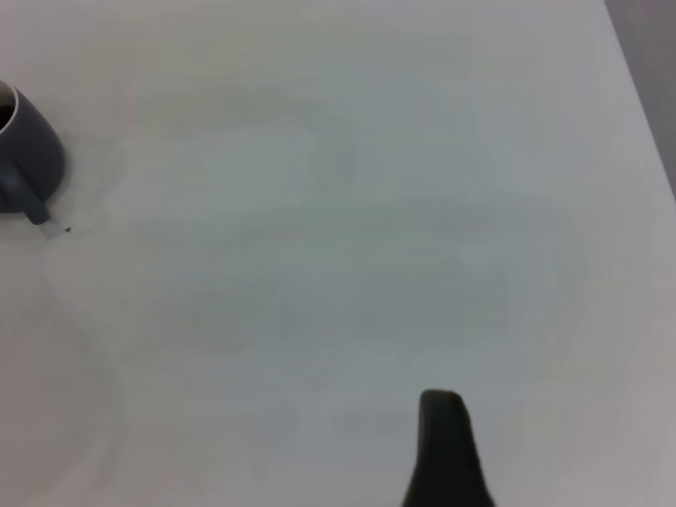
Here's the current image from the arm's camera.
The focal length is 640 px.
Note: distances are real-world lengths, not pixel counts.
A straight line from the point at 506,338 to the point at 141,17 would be 0.491 metres long.
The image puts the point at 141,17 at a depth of 0.675 metres.
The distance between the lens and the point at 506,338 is 0.494 metres.
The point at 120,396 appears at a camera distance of 0.475 metres.
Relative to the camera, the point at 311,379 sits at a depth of 0.480 metres.
